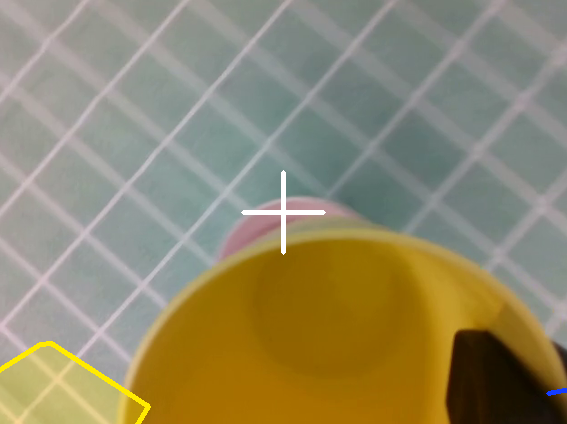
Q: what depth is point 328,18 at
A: In this image, the depth of point 328,18 is roughly 33.4 cm.
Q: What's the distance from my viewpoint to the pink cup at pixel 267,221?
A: Relative to the camera, the pink cup at pixel 267,221 sits at a depth of 23.0 cm.
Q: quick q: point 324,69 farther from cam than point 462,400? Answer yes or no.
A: Yes.
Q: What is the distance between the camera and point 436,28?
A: The camera sees point 436,28 at a depth of 33.2 cm.
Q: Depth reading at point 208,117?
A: The distance from the camera to point 208,117 is 33.6 cm.
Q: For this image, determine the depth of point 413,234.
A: The distance from the camera to point 413,234 is 32.8 cm.
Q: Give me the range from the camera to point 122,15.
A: The depth of point 122,15 is 34.0 cm.
